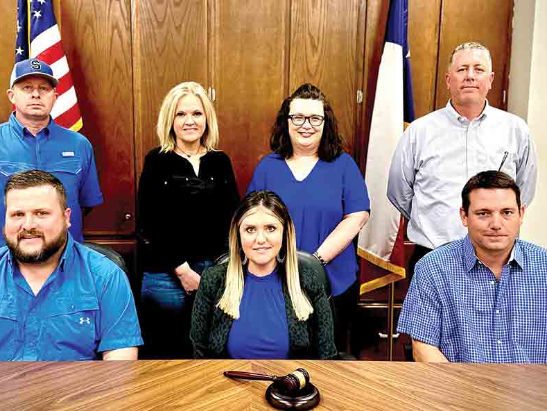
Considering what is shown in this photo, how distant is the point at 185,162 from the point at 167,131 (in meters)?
0.18

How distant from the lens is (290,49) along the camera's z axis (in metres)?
3.25

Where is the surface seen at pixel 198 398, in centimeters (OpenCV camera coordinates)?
(-18, 47, 128)

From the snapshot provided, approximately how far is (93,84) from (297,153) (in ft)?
4.48

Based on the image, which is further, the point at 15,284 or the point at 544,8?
the point at 544,8

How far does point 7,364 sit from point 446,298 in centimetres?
137

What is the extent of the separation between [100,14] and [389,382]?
2.69 m

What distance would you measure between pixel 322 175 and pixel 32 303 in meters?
1.47

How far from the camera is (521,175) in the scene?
275 cm

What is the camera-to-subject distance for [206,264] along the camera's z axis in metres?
2.55

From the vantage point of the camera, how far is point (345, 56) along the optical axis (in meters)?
3.28

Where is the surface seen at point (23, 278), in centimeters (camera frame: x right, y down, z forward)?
(-80, 23, 168)

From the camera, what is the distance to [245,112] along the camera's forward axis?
329 cm

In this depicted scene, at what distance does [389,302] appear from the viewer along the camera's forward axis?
3.31 m

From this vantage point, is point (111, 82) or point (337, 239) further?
point (111, 82)

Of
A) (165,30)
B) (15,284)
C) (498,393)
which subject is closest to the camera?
(498,393)

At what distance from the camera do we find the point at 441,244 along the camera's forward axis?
8.82ft

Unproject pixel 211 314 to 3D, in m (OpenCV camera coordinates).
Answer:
(-0.23, 0.39, 1.92)

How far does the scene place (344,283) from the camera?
2697 millimetres

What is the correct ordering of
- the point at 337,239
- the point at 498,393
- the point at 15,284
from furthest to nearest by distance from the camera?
the point at 337,239 > the point at 15,284 > the point at 498,393

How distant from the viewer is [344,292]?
2.75 meters

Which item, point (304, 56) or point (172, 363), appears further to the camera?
point (304, 56)

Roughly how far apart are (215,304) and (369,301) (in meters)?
1.74
